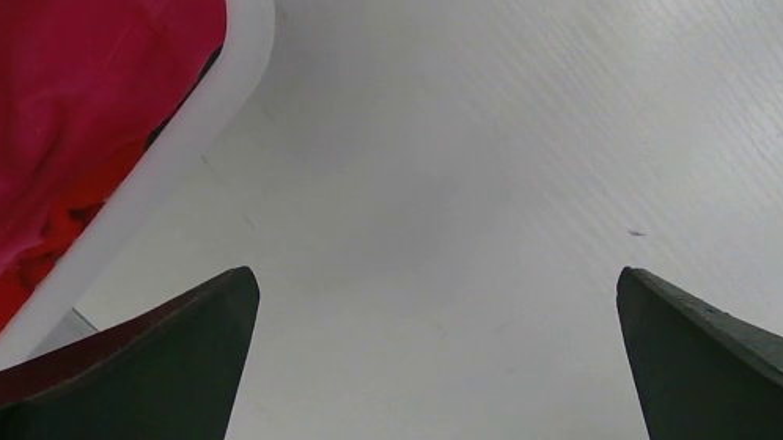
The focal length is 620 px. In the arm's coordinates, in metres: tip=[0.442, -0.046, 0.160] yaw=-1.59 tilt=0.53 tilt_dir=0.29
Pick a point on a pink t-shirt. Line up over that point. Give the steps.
Pink t-shirt: pixel (82, 16)
Where the gripper would land: (494, 132)
Offset right in the image ≈ -0.124 m
Offset up in the image ≈ 0.056 m
Image right, in the arm's axes = (cos(yaw), sin(yaw)) = (cos(-1.59), sin(-1.59)) = (-0.019, -1.000)
Image up, in the arm's axes = (-sin(yaw), cos(yaw)) = (1.000, -0.019)
Move = offset right * image right + offset up * image up = -0.124 * (-0.019, -1.000) + 0.056 * (1.000, -0.019) = (0.058, 0.123) m
Goal = tip + move = (0.442, -0.046) + (0.058, 0.123) = (0.500, 0.077) m
Length of the move = sqrt(0.058^2 + 0.123^2) = 0.136 m
Already lined up (within 0.02 m)? 0.136 >= 0.02, so no
